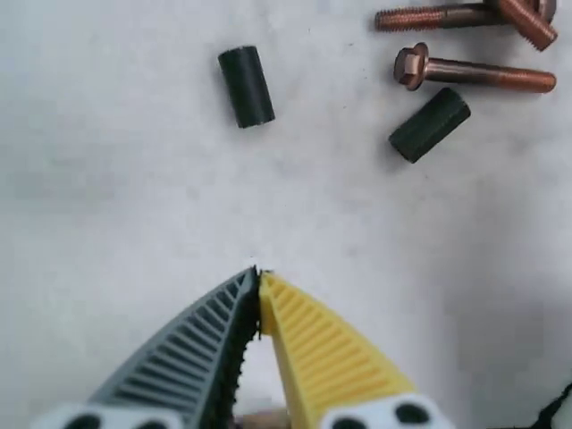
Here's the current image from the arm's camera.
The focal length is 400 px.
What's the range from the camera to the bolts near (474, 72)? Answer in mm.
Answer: Around 187 mm.
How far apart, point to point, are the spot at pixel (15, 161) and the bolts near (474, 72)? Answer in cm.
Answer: Roughly 23.0 cm in a straight line.
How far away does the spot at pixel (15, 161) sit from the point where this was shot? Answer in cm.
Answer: 20.7 cm.
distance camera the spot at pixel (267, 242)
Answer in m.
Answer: Depth: 0.215 m.
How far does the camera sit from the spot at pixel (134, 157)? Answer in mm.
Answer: The camera is 207 mm from the spot at pixel (134, 157).
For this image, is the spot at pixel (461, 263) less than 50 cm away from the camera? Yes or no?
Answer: yes
